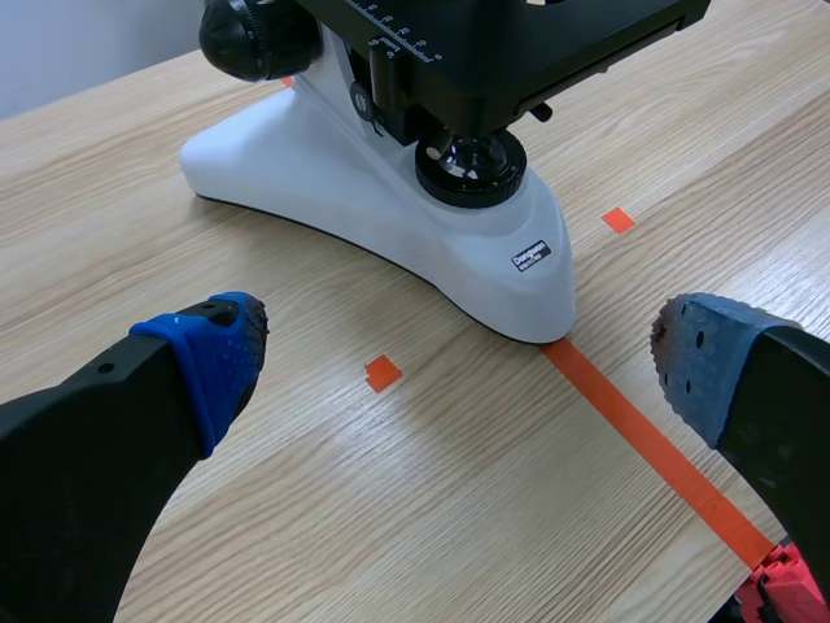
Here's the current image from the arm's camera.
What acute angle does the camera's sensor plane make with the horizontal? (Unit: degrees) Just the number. 32
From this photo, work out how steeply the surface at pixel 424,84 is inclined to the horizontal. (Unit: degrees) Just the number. 90
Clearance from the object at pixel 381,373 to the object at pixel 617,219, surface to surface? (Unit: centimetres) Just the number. 19.7
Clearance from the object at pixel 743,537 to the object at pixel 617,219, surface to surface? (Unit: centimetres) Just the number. 10.8
